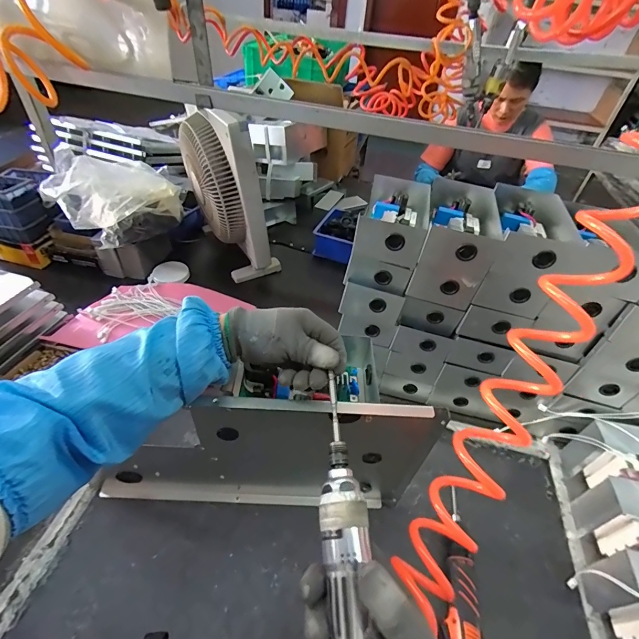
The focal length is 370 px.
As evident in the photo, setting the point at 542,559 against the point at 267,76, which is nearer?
the point at 542,559

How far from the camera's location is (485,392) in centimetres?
33.7

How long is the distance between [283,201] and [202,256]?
34.8 cm

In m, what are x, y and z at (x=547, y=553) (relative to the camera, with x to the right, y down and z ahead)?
(0.378, 0.388, 0.605)

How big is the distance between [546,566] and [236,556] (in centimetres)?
49.6

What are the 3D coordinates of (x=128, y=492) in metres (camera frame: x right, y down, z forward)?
(-0.327, 0.295, 0.623)

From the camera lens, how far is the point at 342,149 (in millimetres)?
1471

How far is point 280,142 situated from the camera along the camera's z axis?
1234 millimetres

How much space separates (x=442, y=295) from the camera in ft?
2.000

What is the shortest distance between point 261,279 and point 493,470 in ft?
2.504

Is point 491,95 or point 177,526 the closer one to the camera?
point 177,526

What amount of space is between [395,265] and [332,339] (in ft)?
0.796

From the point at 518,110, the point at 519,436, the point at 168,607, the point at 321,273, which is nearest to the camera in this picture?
the point at 519,436

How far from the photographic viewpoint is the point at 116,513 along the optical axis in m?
0.602

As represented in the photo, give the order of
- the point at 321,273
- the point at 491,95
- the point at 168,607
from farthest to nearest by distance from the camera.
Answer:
1. the point at 321,273
2. the point at 491,95
3. the point at 168,607

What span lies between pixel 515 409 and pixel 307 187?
3.403 feet

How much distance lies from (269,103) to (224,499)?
61.3 cm

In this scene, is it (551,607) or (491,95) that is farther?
(491,95)

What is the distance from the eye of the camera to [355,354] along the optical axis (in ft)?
1.785

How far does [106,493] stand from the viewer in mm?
621

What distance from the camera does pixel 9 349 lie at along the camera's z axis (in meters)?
0.764

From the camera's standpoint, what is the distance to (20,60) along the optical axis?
44.8 cm

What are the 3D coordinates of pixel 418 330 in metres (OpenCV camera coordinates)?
(0.181, 0.020, 0.669)
